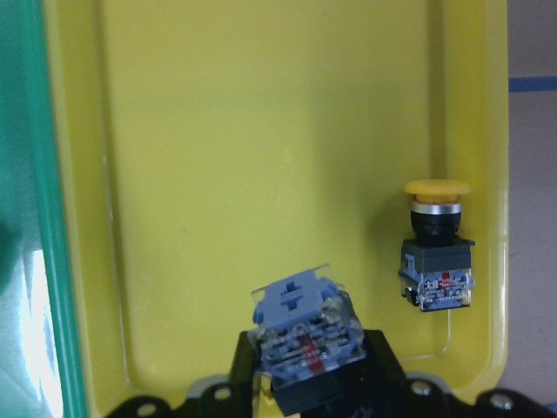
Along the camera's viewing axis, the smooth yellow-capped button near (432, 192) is 23.9 centimetres out.
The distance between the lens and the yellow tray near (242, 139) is 24.7 centimetres.
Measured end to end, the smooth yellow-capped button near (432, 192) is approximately 3.6 centimetres.
